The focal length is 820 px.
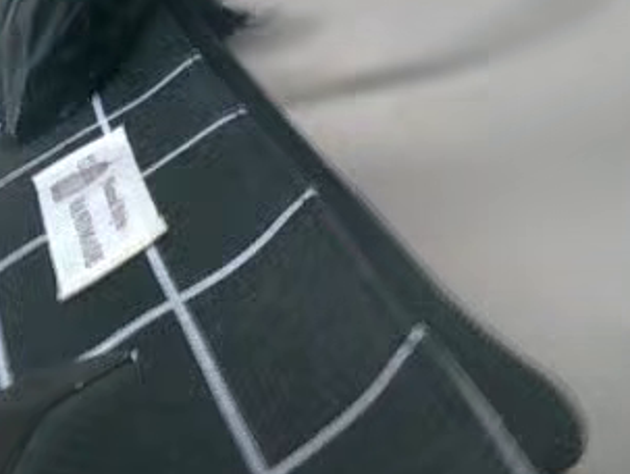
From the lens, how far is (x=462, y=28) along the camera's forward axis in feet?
0.662

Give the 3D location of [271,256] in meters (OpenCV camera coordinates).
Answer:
(-0.008, 0.004, 0.161)

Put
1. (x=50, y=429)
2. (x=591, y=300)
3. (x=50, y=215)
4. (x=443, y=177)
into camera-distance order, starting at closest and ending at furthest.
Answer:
(x=50, y=429), (x=591, y=300), (x=443, y=177), (x=50, y=215)

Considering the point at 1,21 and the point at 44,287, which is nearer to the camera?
the point at 44,287

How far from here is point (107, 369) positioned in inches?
3.55

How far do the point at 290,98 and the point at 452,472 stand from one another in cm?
11.8

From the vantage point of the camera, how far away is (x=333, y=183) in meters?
0.171

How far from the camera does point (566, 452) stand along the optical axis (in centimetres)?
11.4

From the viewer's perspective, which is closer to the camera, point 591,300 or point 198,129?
point 591,300

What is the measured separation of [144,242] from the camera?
17.9cm

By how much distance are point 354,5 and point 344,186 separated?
0.076 metres

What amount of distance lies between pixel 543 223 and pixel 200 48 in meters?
0.113

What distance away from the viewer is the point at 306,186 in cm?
17.2

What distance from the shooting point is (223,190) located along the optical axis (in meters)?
0.181

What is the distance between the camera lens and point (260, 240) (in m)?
0.165

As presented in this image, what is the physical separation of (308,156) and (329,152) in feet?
0.035

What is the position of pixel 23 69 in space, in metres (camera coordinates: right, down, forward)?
(-0.074, -0.042, 0.218)

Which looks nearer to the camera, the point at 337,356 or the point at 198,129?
the point at 337,356

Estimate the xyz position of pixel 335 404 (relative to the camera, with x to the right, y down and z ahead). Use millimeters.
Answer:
(3, 27, 131)

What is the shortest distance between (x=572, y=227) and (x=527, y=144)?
0.026 m

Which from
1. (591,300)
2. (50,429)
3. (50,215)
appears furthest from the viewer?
(50,215)

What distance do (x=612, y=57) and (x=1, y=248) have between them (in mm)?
146

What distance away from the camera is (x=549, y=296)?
5.51 inches
